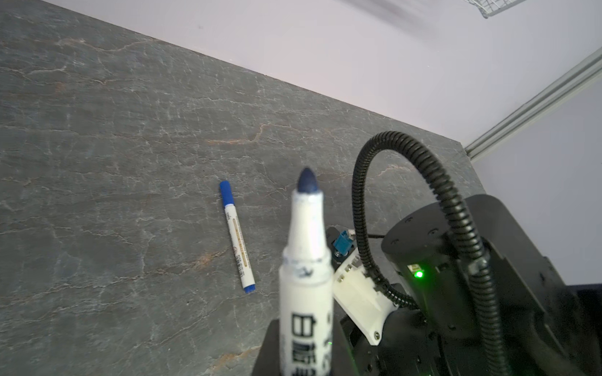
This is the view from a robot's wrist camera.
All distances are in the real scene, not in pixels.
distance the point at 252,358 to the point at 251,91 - 0.397 m
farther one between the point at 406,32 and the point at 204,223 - the point at 406,32
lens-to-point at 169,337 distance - 0.235 m
